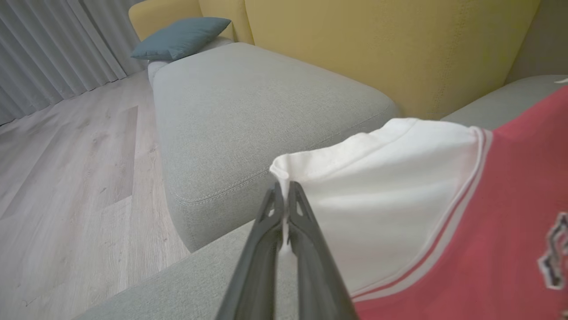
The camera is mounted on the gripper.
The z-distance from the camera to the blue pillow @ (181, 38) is 1178 millimetres.
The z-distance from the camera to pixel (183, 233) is 404 millimetres.
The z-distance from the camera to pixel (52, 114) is 2190 millimetres.
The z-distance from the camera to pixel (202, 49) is 1255 millimetres.
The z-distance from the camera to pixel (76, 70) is 2475 millimetres.
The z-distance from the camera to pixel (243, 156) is 411 millimetres.
